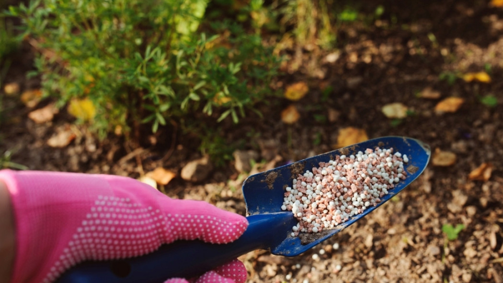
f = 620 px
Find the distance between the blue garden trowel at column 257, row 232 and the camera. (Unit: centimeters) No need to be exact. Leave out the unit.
47
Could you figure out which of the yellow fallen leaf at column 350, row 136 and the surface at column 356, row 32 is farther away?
surface at column 356, row 32
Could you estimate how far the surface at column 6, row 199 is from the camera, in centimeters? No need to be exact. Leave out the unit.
39
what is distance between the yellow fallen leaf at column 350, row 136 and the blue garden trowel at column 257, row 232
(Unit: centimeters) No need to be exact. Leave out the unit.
20
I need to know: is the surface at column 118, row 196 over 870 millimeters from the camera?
no
